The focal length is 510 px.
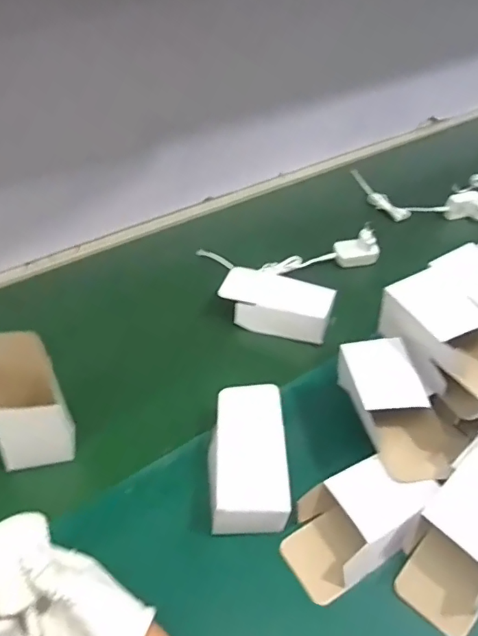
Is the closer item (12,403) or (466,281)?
(12,403)

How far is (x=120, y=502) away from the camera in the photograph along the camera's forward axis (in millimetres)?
482

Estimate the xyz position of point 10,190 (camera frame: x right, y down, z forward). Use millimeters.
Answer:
(-317, -176, 702)

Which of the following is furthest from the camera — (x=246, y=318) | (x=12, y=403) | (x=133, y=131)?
(x=133, y=131)

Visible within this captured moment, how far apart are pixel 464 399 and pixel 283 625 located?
10.89 inches

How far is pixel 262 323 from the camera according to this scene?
0.67 metres

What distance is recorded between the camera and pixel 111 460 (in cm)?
55.5

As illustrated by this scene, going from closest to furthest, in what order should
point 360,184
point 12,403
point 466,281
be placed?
point 12,403 < point 466,281 < point 360,184

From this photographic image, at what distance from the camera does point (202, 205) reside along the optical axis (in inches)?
36.18

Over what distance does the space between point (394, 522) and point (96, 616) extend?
245 mm

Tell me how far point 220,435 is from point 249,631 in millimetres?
169

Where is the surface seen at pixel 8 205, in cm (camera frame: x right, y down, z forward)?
(-32.2, -15.8, 71.0)

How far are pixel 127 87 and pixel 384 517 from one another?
2.144 feet

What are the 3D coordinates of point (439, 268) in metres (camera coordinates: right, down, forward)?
(0.215, -0.054, 0.551)

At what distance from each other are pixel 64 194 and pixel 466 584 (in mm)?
693

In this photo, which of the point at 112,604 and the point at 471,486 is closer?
the point at 112,604

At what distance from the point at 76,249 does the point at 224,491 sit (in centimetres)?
51.4

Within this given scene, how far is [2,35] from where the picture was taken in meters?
0.59

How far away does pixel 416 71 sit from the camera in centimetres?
126.8

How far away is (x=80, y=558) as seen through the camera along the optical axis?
0.40 m

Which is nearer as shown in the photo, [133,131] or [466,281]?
[466,281]

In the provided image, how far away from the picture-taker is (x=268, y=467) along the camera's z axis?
0.47m

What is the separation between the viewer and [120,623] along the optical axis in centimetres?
36.1
